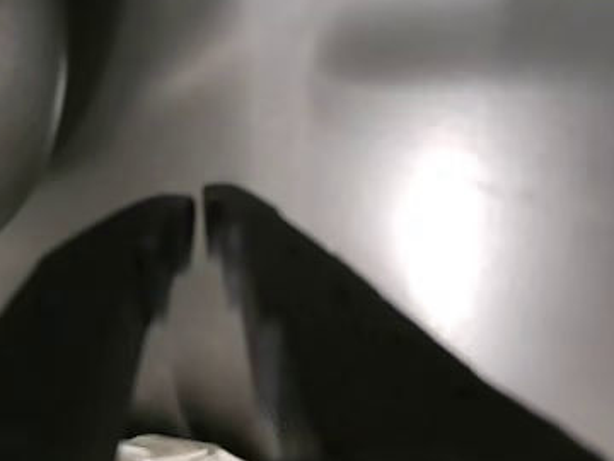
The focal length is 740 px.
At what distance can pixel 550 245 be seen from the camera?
0.133 m

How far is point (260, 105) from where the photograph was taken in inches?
5.94

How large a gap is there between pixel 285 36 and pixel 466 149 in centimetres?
4.0

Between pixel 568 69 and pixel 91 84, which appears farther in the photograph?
pixel 91 84

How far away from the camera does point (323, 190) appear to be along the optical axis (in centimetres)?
15.5

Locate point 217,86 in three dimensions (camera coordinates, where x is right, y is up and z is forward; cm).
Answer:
(-1.9, 3.1, 15.4)

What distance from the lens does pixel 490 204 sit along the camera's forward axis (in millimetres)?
136

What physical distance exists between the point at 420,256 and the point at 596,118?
0.051m

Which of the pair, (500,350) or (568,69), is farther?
(500,350)

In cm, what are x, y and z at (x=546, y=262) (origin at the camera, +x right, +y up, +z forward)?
(4.6, -0.6, 13.6)

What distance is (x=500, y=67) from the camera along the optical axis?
0.392 ft

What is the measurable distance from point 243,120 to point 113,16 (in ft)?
0.127

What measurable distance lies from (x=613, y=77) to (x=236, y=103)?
3.11 inches

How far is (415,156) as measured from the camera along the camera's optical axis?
0.139m

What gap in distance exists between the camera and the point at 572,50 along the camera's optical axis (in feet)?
0.363

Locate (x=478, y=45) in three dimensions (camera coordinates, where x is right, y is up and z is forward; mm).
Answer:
(30, 32, 119)

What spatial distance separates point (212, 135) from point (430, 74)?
0.056 meters

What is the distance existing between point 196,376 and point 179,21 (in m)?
0.113

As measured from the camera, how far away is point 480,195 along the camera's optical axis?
136 millimetres

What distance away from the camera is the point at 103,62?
166 mm
